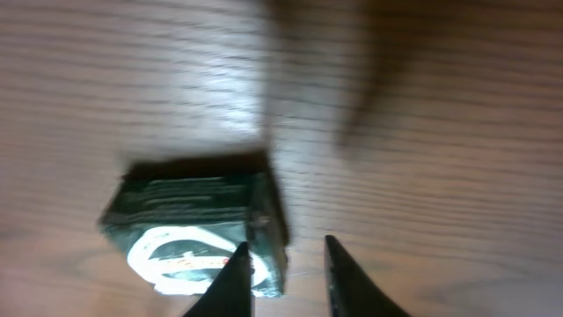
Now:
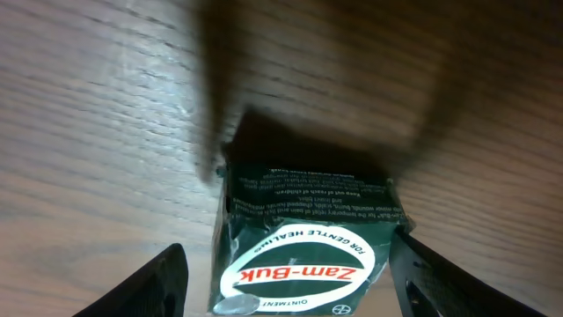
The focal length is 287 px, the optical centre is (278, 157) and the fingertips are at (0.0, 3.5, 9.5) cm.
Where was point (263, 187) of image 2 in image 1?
[138, 199]
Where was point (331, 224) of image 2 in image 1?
[186, 226]
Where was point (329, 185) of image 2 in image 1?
[190, 191]
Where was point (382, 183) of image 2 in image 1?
[246, 181]
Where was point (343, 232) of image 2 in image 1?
[198, 230]
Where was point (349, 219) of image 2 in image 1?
[192, 221]
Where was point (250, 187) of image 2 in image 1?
[128, 200]
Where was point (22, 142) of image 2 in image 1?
out of view
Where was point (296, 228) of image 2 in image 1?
[159, 230]
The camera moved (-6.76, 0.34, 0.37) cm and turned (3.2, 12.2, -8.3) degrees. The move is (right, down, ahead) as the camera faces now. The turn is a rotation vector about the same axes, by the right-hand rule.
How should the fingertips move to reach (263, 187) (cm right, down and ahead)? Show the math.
In image 1: (138, 199)
Lens distortion: small
Corrected for the turn = (138, 199) rotated by (-3.2, -12.2, 8.3) degrees = (44, 194)
Shift in x = 44 - 263 = -219 px
Pixels from centre = 44 - 278 = -234 px
Depth = (focal length * move right - pixels from centre * move ahead) / shift = (287 * (-6.76) - (-234) * 0.37) / (-219) = (-1940.12 - (-86.58)) / (-219) = -1853.54 / (-219) = 8.5 cm
Right of the camera = (x - centre x) * depth / focal length = (263 - 278) * 8.5 / 287 = -0.4 cm
Down from the camera = (y - centre y) * depth / focal length = (187 - 157) * 8.5 / 287 = 0.9 cm
From the fingertips = (right, down, depth) - fingertips = (-0.4, 0.9, 8.5) - (0.0, 3.5, 9.5) = (-0.4, -2.6, -1.0) cm
Between the fingers? no
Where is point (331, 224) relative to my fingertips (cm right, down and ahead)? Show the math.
In image 1: (186, 226)
Lens distortion: small
Corrected for the turn = (186, 226) rotated by (-3.2, -12.2, 8.3) degrees = (99, 231)
Shift in x = 99 - 331 = -232 px
Pixels from centre = 99 - 278 = -179 px
Depth = (focal length * move right - pixels from centre * move ahead) / shift = (287 * (-6.76) - (-179) * 0.37) / (-232) = (-1940.12 - (-66.23)) / (-232) = -1873.89 / (-232) = 8.1 cm
Right of the camera = (x - centre x) * depth / focal length = (331 - 278) * 8.1 / 287 = 1.5 cm
Down from the camera = (y - centre y) * depth / focal length = (224 - 157) * 8.1 / 287 = 1.9 cm
From the fingertips = (right, down, depth) - fingertips = (1.5, 1.9, 8.1) - (0.0, 3.5, 9.5) = (1.5, -1.6, -1.4) cm
Between the fingers? no
